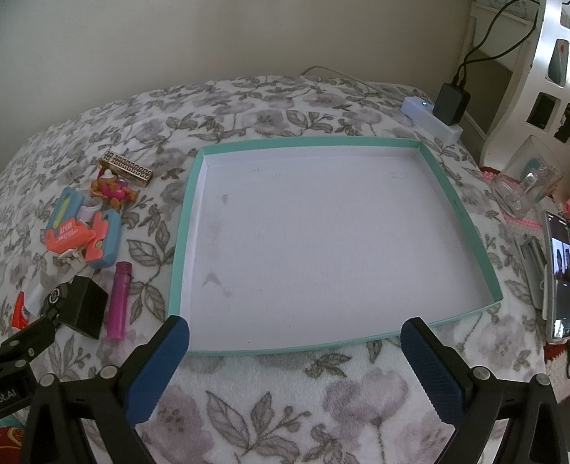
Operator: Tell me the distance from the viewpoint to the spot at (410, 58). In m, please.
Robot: about 0.442 m
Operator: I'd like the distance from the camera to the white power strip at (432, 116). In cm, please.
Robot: about 34.6 cm
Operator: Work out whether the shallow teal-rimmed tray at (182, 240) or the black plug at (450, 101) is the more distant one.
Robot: the black plug
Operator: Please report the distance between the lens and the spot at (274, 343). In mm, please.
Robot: about 189 mm
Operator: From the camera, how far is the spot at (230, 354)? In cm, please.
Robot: about 17.9 cm
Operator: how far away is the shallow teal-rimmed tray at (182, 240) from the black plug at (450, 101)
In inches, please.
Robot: about 16.5 in
